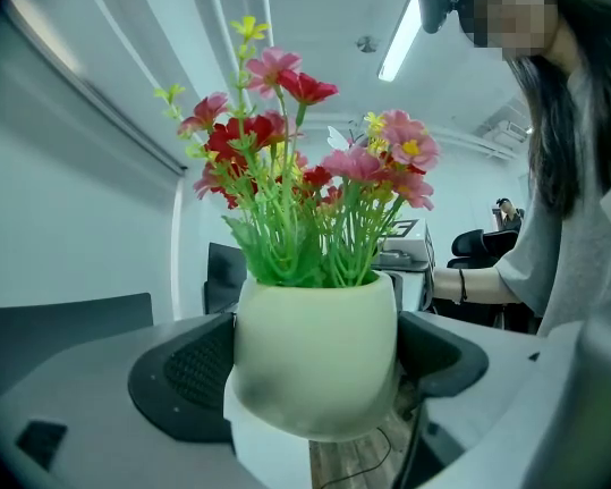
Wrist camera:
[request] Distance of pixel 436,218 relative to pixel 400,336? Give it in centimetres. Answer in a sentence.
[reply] The 3D distance between pixel 400,336 and pixel 436,218 comes to 247.1 centimetres.
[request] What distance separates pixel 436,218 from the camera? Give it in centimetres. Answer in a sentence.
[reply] The z-distance from the camera to pixel 436,218 is 185.3 centimetres.
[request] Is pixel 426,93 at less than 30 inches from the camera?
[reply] Nope.
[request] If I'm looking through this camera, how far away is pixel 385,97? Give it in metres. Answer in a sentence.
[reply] From where the picture was taken, pixel 385,97 is about 1.470 metres away.
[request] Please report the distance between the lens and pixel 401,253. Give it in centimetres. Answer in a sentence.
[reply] Measured from the camera, pixel 401,253 is 19.2 centimetres away.
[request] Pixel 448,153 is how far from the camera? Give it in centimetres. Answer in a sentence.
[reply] From the viewpoint of this photo, pixel 448,153 is 194.3 centimetres away.
